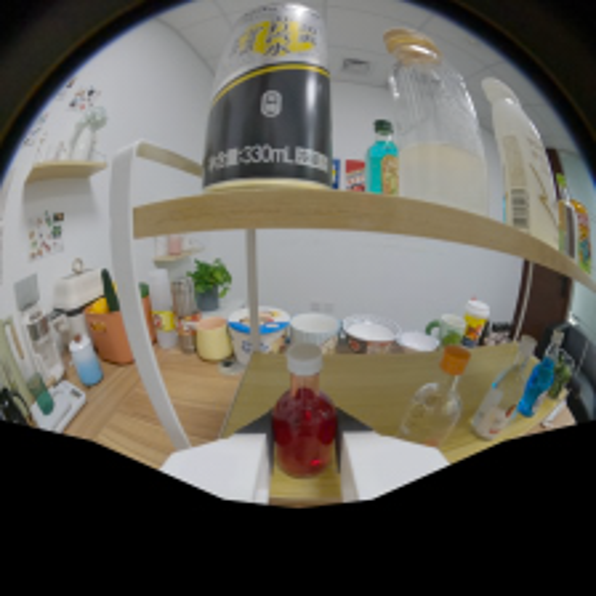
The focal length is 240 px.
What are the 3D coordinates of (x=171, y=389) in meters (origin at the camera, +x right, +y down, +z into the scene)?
(-0.269, 0.192, 0.414)

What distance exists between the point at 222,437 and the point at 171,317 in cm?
46.8

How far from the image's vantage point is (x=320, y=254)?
1860mm

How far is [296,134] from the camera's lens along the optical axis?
63mm

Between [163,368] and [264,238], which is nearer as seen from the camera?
[163,368]

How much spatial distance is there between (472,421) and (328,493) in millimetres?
151

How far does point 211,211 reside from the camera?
5.8 centimetres

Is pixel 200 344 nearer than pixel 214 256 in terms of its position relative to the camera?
Yes

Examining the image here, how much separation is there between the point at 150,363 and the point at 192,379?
45.2cm

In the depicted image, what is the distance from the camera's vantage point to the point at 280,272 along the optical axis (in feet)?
6.278

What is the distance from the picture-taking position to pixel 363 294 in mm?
1952

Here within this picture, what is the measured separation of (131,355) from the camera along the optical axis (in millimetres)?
469

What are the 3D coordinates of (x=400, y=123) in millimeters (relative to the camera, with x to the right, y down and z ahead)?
(52, -89, 82)

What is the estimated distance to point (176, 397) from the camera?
394mm

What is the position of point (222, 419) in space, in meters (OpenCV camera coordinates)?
(-0.134, 0.212, 0.358)

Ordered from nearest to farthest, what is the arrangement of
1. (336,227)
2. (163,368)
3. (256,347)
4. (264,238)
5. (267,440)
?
(336,227) → (267,440) → (256,347) → (163,368) → (264,238)

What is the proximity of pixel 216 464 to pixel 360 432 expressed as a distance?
63mm

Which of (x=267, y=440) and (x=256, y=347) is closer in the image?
(x=267, y=440)

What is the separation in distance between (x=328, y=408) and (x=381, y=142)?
8.42 inches

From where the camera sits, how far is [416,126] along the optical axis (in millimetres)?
72

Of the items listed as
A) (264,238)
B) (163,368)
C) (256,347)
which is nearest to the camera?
(256,347)

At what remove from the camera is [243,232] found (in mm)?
1820
